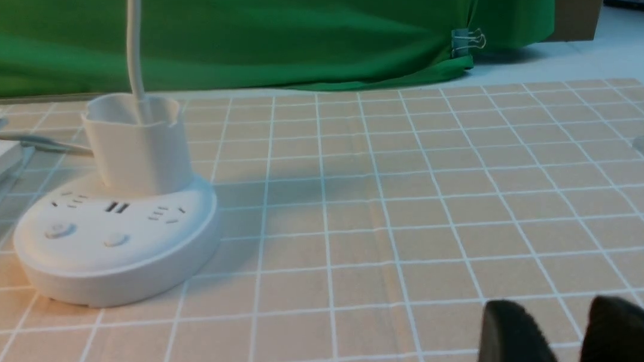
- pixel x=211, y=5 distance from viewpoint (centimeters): 58
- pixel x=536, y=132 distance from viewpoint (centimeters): 52
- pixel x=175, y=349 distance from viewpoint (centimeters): 32
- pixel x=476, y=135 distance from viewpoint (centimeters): 52
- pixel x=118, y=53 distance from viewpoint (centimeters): 60
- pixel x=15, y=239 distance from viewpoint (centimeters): 37
